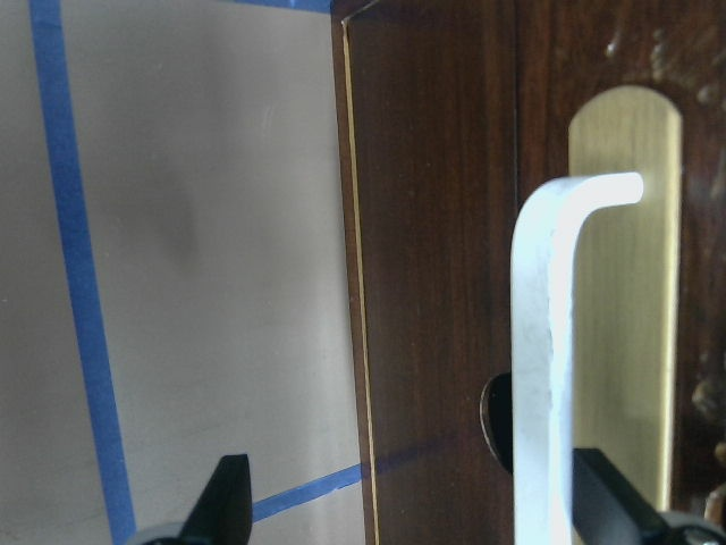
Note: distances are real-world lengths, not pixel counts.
The estimated distance from the spot at pixel (145, 324) to the spot at pixel (588, 400) is 0.17 m.
A string stretched from the spot at pixel (225, 402) to the spot at pixel (560, 233) would measure 0.18 m.
Subtracting the depth of the spot at pixel (667, 143) from that of the spot at pixel (556, 36) gives 0.03 m.
The camera is separated from the spot at pixel (225, 402) by 0.24 m.
Comparing how far the spot at pixel (145, 324) and the spot at pixel (588, 400) are from the camera, the farther is the spot at pixel (145, 324).
The depth of the spot at pixel (560, 233) is 0.12 m.
Seen from the camera, the spot at pixel (565, 70) lies at a depth of 0.15 m.
